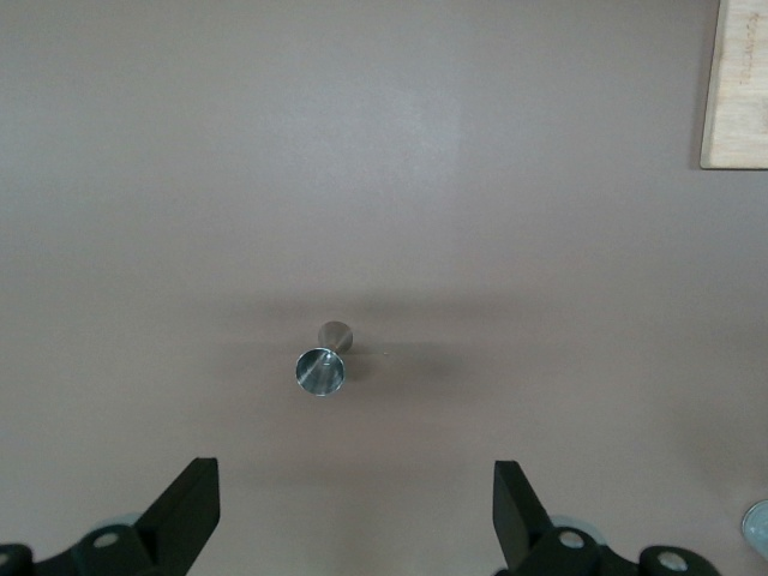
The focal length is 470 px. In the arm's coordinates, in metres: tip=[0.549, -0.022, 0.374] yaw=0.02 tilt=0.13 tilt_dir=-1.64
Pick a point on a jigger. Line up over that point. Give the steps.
Jigger: at (324, 360)
Where the gripper would land: (383, 277)
Error right in the picture ≈ -0.053 m
Error up in the picture ≈ -0.057 m
Picture right, in the arm's axes = (cos(yaw), sin(yaw)) = (cos(0.02), sin(0.02)) = (1.000, 0.020)
Picture up, in the arm's axes = (-sin(yaw), cos(yaw)) = (-0.020, 1.000)
Move = error right · picture right + error up · picture up = -0.053 · (1.000, 0.020) + (-0.057) · (-0.020, 1.000) = (-0.052, -0.058) m
New position = tip + move = (0.549, -0.022) + (-0.052, -0.058) = (0.497, -0.080) m
Distance to move = √((-0.052)² + (-0.058)²) = 0.078 m
Lined up already (within 0.02 m)? 0.078 ≥ 0.02, so no
